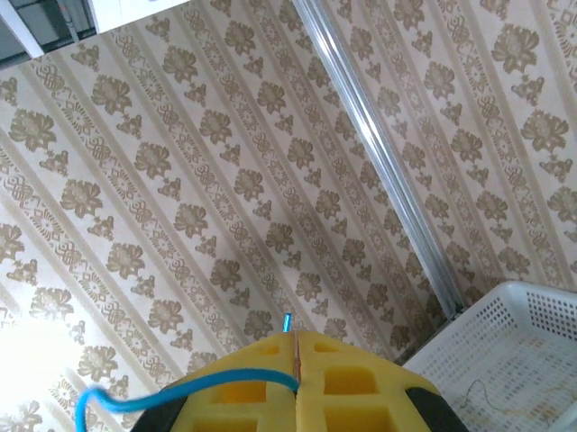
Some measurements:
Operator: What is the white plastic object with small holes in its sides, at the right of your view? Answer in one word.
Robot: Basket
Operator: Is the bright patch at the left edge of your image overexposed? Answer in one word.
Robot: Yes
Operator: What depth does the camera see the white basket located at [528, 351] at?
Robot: 27.6 in
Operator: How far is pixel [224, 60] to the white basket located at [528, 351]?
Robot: 33.6 in
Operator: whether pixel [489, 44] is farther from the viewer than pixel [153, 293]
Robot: No
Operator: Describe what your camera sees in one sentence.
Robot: Yellow gripper fingers with a blue cable in front of them point toward a wall with brown floral wallpaper and a shiny metal strip, with a white perforated plastic basket at the lower right.
